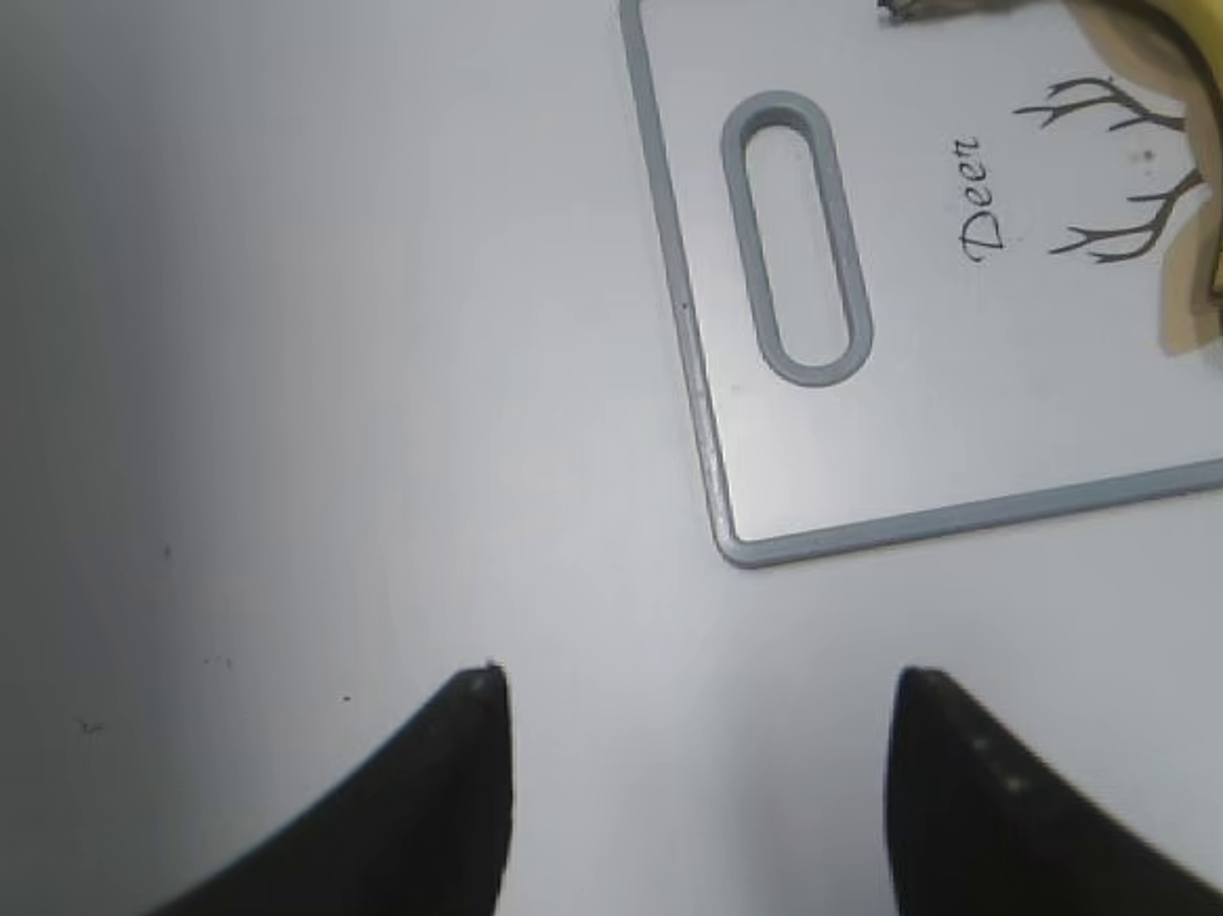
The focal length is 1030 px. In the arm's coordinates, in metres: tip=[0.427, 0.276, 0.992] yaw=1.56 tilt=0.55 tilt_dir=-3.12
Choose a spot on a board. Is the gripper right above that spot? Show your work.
Board: at (883, 461)
Spot straight below the gripper: (704, 700)
Gap right in the image: about 0.060 m
Gap up in the image: about 0.081 m
Image right, in the arm's axes = (cos(yaw), sin(yaw)) = (cos(1.56), sin(1.56)) = (0.011, 1.000)
Image up, in the arm's axes = (-sin(yaw), cos(yaw)) = (-1.000, 0.011)
Move = gap right * image right + gap up * image up = 0.060 * (0.011, 1.000) + 0.081 * (-1.000, 0.011) = (-0.080, 0.061) m
Target = tip + move = (0.427, 0.276) + (-0.080, 0.061) = (0.347, 0.337) m
Length of the move = sqrt((-0.080)^2 + 0.061^2) = 0.101 m
Lined up (within 0.02 m)? 0.101 >= 0.02, so no
